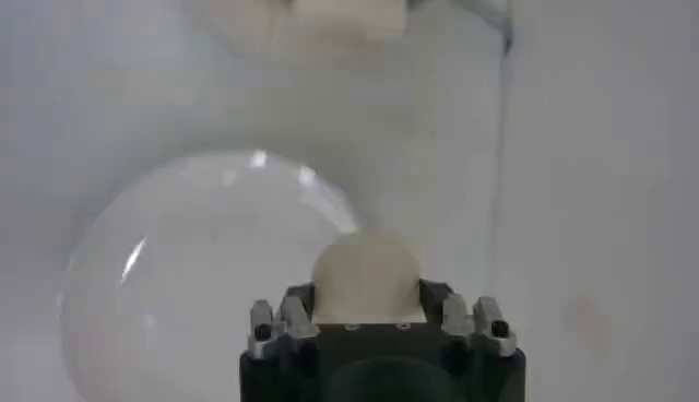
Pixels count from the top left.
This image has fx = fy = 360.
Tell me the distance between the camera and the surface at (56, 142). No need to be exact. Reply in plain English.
That's 342 millimeters.
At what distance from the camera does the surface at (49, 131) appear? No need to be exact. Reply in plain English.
About 341 millimeters from the camera.
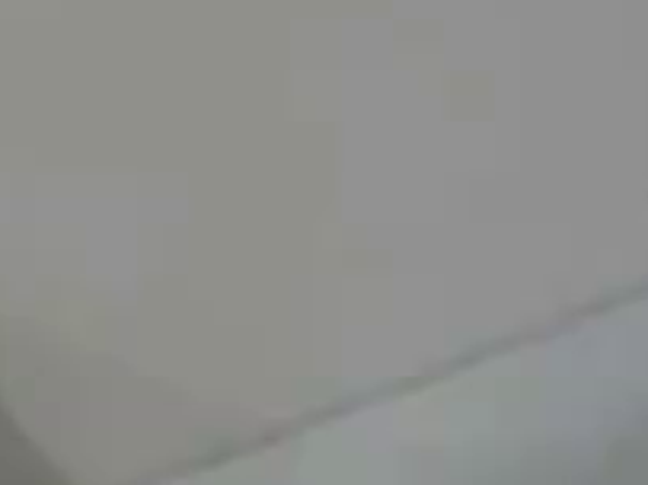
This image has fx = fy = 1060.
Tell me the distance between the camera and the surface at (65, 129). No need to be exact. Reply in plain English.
That's 667 millimeters.
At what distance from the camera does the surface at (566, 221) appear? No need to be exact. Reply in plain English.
About 714 millimeters from the camera.
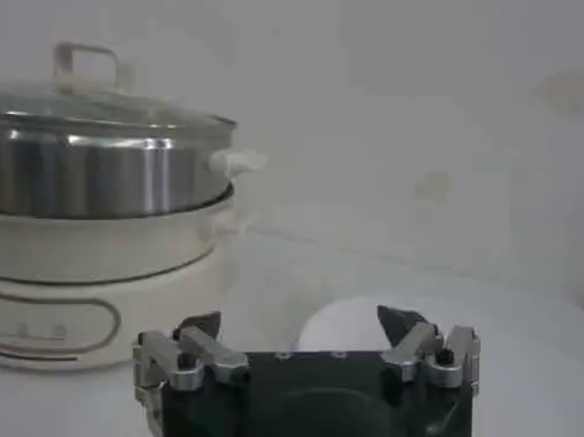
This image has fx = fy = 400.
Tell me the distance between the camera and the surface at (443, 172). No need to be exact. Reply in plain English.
That's 638 millimeters.
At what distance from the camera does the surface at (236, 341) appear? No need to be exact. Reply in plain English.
About 427 millimeters from the camera.
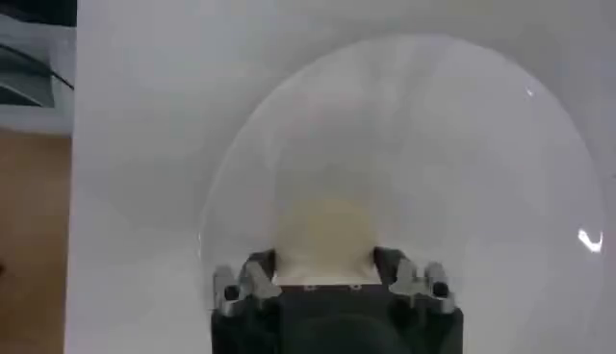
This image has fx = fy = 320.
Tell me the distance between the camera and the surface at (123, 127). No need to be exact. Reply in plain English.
That's 216 millimeters.
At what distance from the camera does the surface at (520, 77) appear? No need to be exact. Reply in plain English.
About 224 millimeters from the camera.
